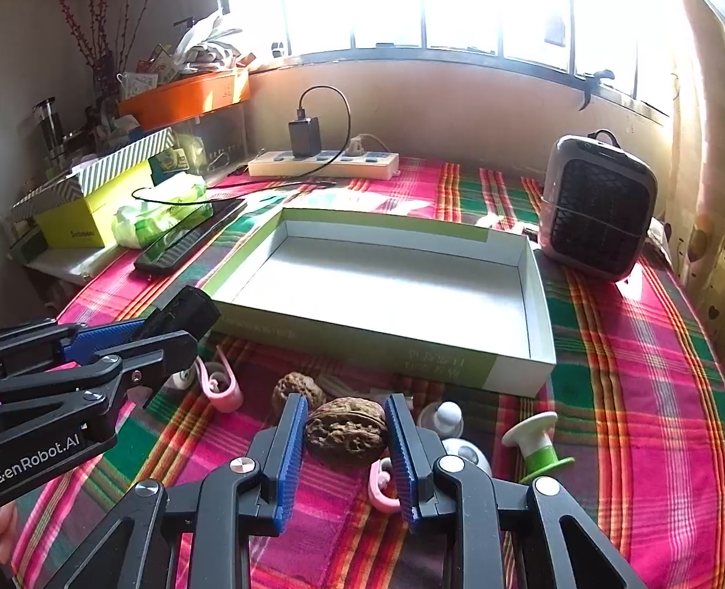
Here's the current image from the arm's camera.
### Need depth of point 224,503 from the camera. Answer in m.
around 0.058 metres

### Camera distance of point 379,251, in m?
around 0.302 metres

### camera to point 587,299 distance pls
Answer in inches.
around 9.8 inches

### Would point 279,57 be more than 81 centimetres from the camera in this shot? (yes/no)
no

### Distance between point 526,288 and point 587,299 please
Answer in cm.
around 7.6 centimetres

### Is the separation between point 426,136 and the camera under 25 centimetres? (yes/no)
no

